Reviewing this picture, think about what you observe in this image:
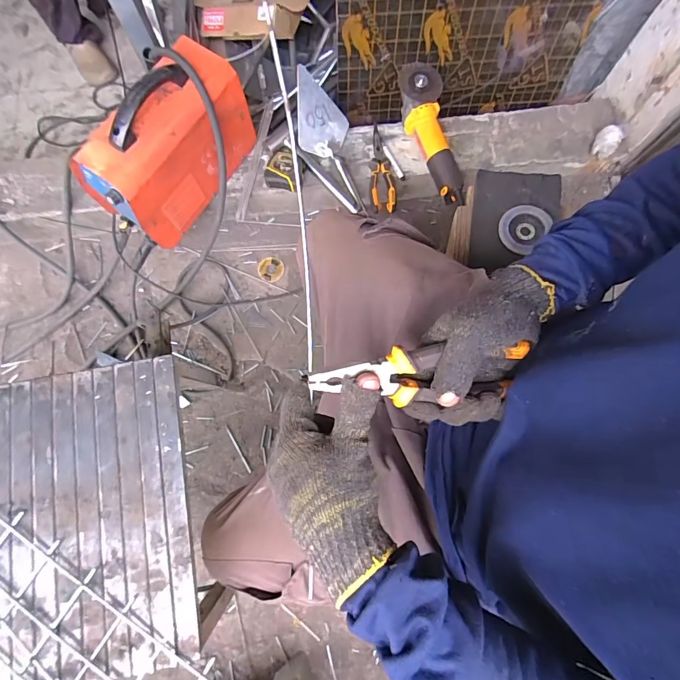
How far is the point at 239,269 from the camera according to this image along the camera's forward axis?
3.126 feet

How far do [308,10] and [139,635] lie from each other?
1.59m

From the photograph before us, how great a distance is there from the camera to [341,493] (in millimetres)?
283

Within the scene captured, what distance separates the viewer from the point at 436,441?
1.440 ft

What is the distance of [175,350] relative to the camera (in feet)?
2.98

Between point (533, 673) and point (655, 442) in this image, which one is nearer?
point (655, 442)

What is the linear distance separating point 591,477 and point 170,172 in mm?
768

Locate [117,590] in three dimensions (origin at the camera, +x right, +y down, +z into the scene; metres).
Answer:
(-0.252, 0.284, 0.448)

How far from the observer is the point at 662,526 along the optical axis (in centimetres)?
17.8

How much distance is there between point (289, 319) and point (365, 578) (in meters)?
0.69

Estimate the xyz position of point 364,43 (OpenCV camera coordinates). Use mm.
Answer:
(51, -628, 838)

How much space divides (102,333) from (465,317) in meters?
0.89

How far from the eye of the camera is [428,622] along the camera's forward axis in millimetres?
247

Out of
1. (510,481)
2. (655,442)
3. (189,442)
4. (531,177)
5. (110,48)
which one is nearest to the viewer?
(655,442)

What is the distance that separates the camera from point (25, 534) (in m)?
0.46

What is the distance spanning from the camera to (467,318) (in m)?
0.32

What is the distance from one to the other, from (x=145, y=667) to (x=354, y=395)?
15.87 inches

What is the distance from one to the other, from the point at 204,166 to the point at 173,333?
1.243 feet

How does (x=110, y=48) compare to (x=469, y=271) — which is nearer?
(x=469, y=271)

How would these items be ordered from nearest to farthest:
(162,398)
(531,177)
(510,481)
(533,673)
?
1. (533,673)
2. (510,481)
3. (162,398)
4. (531,177)

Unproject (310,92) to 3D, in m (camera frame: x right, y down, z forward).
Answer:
(-0.063, -0.528, 0.842)

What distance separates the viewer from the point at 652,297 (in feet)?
0.77

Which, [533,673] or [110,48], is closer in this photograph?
[533,673]
